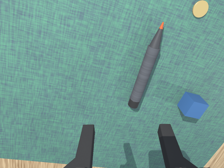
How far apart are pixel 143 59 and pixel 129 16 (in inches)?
2.24

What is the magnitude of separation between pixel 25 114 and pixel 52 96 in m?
0.05

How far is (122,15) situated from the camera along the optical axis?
206mm

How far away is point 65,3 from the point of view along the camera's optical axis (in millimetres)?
193

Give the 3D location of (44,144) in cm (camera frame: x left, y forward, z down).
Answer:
(10.8, 29.1, 9.6)

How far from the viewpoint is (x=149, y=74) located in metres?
0.23

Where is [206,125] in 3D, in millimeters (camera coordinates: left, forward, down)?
(-163, 316, 72)

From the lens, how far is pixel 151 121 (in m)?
0.29

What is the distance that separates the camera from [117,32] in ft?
0.71

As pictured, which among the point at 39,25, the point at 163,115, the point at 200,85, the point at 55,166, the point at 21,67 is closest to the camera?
the point at 39,25

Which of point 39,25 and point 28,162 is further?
point 28,162

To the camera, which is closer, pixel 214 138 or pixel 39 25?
pixel 39 25

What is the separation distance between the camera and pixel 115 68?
0.24m

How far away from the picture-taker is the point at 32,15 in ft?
0.64

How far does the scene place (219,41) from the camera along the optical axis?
0.781 ft

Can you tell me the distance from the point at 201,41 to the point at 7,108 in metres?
0.27

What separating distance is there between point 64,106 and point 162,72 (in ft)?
0.48
